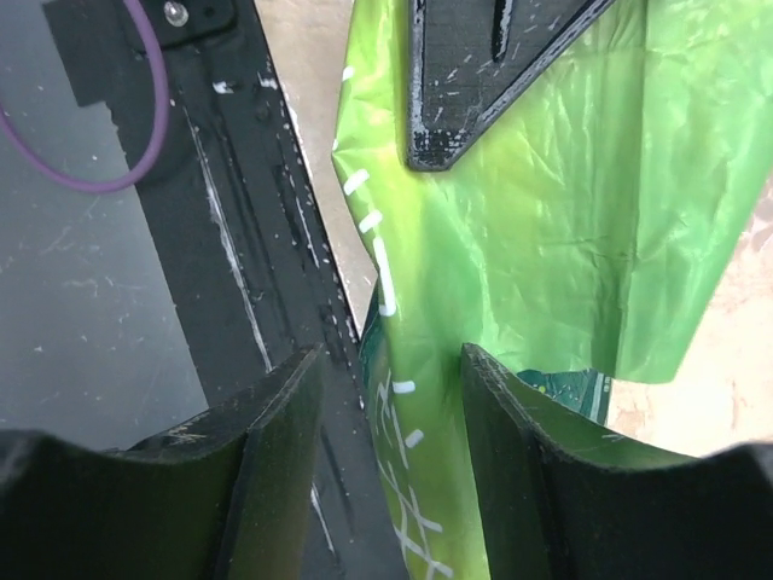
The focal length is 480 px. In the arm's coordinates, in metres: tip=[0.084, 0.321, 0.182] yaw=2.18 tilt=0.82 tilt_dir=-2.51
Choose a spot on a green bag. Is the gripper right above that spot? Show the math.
Green bag: at (570, 248)
Spot straight below the gripper: (391, 354)
Offset right in the picture ≈ 0.056 m
Offset up in the picture ≈ 0.033 m
Picture right, in the arm's axes = (cos(yaw), sin(yaw)) = (cos(2.18), sin(2.18)) = (-0.572, 0.820)
Picture up, in the arm's axes = (-sin(yaw), cos(yaw)) = (-0.820, -0.572)
Move = offset right × picture right + offset up × picture up = 0.056 × (-0.572, 0.820) + 0.033 × (-0.820, -0.572) = (-0.059, 0.027) m
Target = tip + move = (0.084, 0.321) + (-0.059, 0.027) = (0.025, 0.348) m
Distance to move = √((-0.059)² + 0.027²) = 0.065 m
Lined up (within 0.02 m)? 0.065 ≥ 0.02, so no
